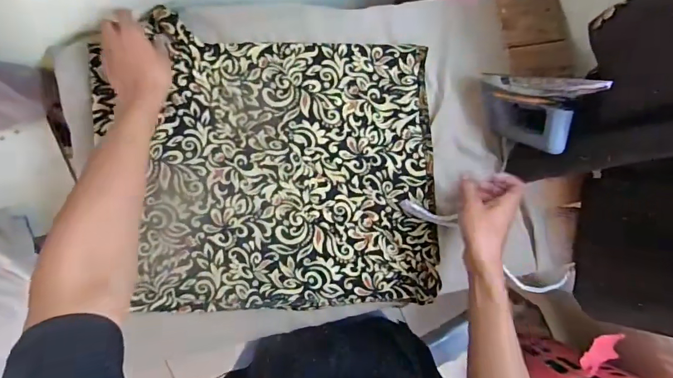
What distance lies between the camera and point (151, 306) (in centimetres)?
57.4

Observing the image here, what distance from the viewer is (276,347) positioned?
2.092 feet

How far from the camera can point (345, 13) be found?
66.1 cm

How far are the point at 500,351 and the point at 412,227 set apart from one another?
232 mm

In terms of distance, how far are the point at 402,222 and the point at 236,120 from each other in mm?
298

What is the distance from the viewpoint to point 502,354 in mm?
472

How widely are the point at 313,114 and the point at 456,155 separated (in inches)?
9.25

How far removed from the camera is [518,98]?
0.609 metres

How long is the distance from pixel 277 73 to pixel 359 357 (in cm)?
44.0

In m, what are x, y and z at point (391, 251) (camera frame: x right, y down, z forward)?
(0.085, 0.096, 0.647)

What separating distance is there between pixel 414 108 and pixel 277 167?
23.3 cm

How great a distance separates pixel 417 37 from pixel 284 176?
0.307m

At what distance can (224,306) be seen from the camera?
59.7 centimetres

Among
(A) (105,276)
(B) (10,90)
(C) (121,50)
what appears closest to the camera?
(A) (105,276)

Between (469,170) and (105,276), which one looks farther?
(469,170)

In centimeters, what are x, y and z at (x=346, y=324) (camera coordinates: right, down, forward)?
(1.5, 21.2, 66.2)

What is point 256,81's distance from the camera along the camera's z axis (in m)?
0.628

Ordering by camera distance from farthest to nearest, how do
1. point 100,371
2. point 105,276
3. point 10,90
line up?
point 10,90
point 105,276
point 100,371

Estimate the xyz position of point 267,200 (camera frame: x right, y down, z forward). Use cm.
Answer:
(-10.5, 1.7, 62.9)

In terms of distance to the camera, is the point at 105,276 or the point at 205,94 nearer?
the point at 105,276

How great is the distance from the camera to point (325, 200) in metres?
0.639

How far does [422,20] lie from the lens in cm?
66.8

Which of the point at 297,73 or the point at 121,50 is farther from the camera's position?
the point at 297,73
